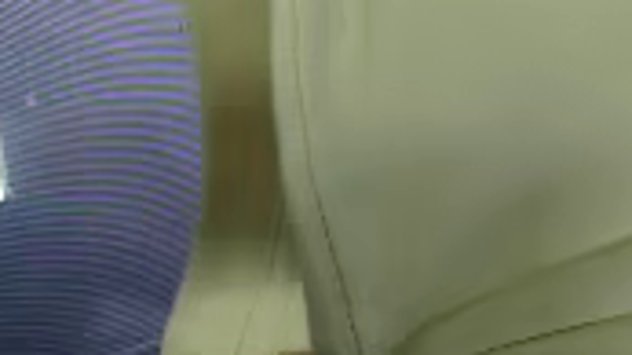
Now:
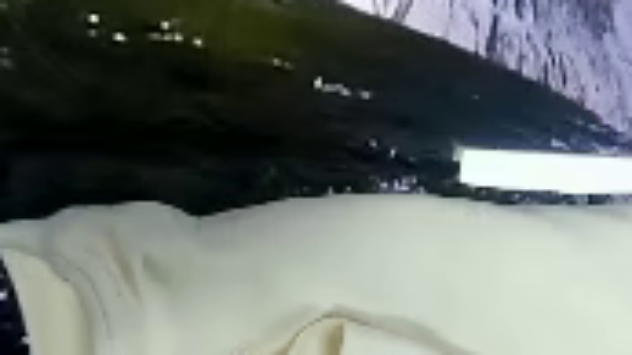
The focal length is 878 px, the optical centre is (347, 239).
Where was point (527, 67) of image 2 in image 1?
out of view
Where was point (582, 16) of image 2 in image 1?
out of view
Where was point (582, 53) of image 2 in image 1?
out of view
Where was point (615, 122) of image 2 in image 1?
out of view
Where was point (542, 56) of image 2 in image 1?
out of view
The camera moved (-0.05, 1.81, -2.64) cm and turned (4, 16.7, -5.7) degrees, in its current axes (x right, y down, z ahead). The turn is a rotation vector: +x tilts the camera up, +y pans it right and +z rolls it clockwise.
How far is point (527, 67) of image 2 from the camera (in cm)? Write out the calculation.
In image 1: out of view, so can't triangulate
Depth by eye ~ 35.2 cm
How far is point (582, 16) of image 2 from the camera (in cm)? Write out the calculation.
In image 1: out of view, so can't triangulate
Depth by eye ~ 35.5 cm
